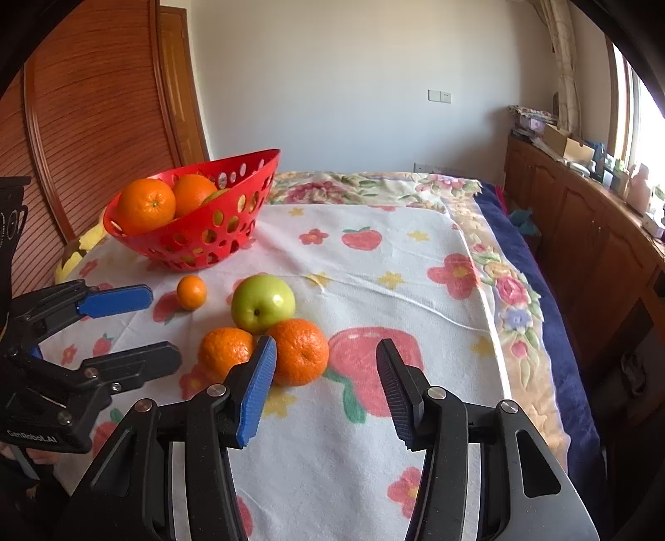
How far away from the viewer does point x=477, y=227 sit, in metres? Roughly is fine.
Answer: 0.79 m
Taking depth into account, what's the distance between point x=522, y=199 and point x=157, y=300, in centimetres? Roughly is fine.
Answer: 197 cm
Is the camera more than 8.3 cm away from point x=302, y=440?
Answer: yes
